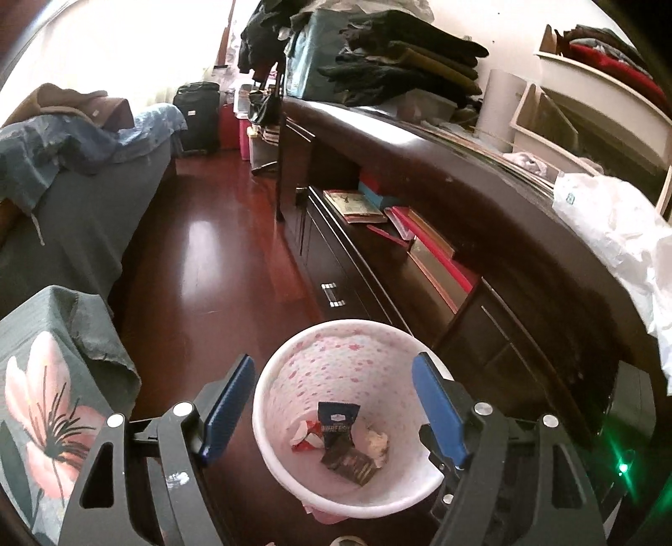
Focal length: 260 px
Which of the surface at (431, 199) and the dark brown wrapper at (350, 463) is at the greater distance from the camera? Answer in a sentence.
Of the surface at (431, 199) and the dark brown wrapper at (350, 463), the more remote from the camera is the dark brown wrapper at (350, 463).
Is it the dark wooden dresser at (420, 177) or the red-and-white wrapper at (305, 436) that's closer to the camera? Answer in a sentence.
Of the dark wooden dresser at (420, 177) and the red-and-white wrapper at (305, 436), nearest the camera position is the dark wooden dresser.
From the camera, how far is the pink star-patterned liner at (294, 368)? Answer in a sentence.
Relative to the camera, the pink star-patterned liner at (294, 368) sits at a depth of 0.300 m.
